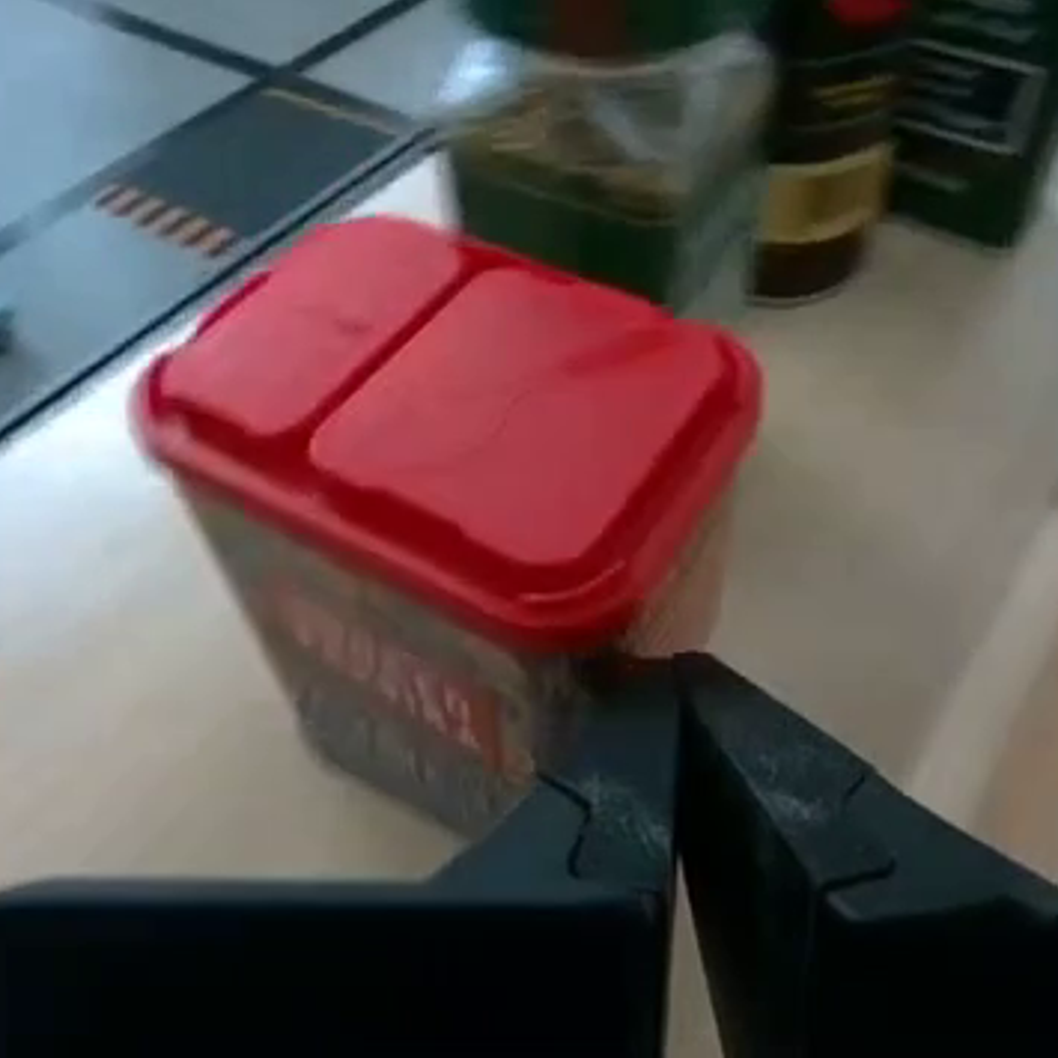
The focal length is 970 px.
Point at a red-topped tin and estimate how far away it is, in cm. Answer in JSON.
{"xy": [436, 412], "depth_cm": 10.1}
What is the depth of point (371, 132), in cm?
200.5
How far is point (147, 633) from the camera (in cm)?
18.3
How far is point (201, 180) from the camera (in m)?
1.92
